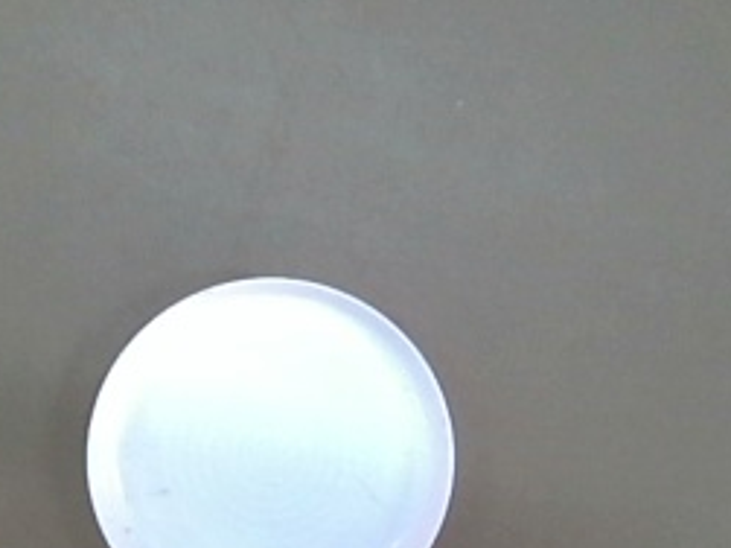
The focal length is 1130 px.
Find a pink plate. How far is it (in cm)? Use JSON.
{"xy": [266, 453], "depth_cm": 58.7}
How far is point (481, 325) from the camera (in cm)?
58.1
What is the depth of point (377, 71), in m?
0.567
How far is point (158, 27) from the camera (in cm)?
56.6
